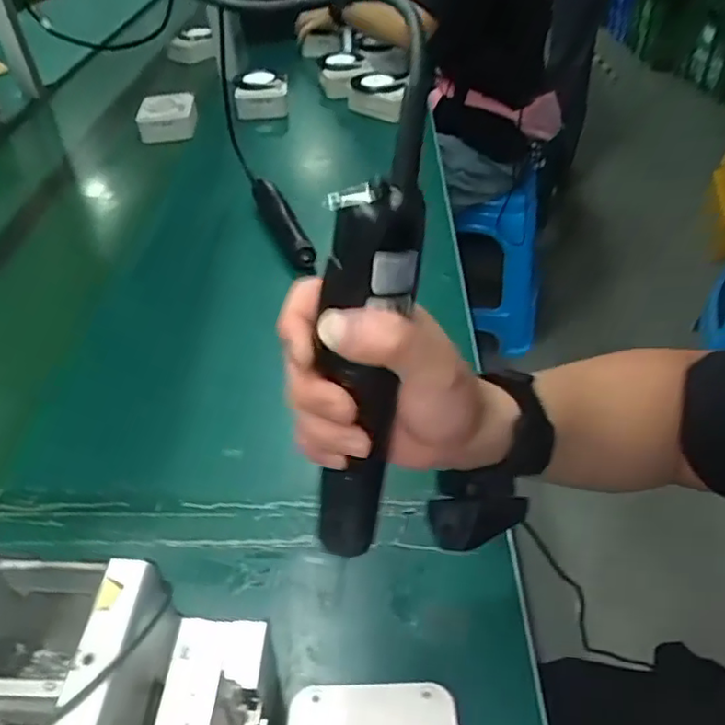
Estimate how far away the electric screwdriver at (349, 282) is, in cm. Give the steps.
Edge pixels: (380, 181), (340, 555)
Actual size parallel to the image plane ≈ 18.3 cm
Size in pixels = √((380 − 340)² + (555 − 181)²) = 376 px
Focal length ≈ 610 px
Distance = focal length × actual size / size in pixels = 610 × 18.3 / 376 = 29.7 cm
